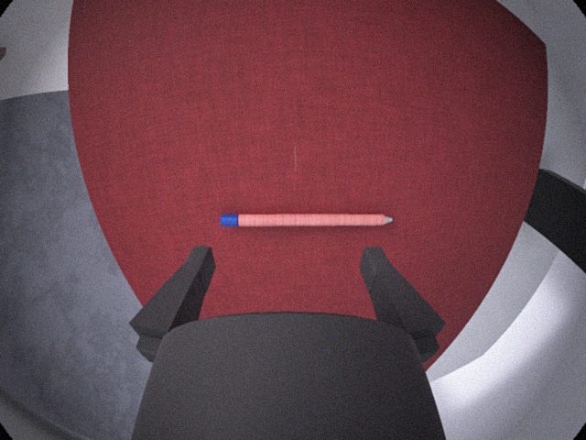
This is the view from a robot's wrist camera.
Calculate the distance from the pen at (302, 220) to the point at (352, 141). [cm] Reply in plain English.

About 6.5 centimeters, straight-line.

Hey, which is nearer the camera, the point at (388, 145) or the point at (209, 71)? Reply in plain English.

Looks like the point at (209, 71).

what is distance of the pen at (302, 220) to the camera
[cm] Reply in plain English.

The pen at (302, 220) sits about 15.7 centimeters away.

If I'm looking through this camera, how far away is the point at (363, 285), in cm? Reply in plain English.

20.8 centimeters or so.

From the camera, how far is the point at (352, 141), in cm? Reply in plain English.

It's roughly 14.0 centimeters from the lens.

distance from camera to the point at (123, 177), in cm? Reply in plain English.

Looks like 13.5 centimeters.

